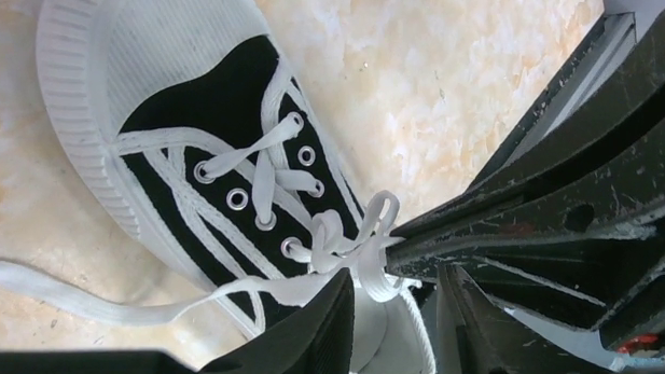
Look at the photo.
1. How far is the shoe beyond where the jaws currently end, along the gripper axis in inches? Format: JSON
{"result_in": 2.1}
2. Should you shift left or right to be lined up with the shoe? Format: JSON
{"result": "left"}
